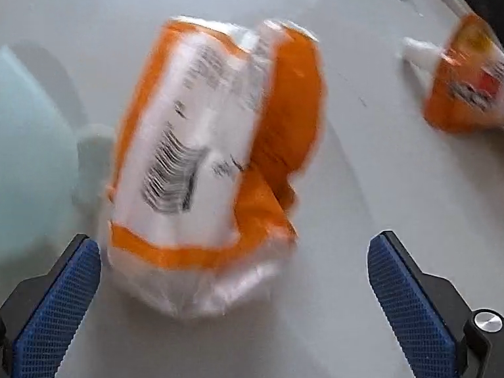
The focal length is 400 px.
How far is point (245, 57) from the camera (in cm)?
12.9
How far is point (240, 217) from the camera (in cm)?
11.7
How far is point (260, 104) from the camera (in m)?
0.127
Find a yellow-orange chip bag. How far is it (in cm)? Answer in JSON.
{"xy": [224, 114], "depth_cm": 12.0}
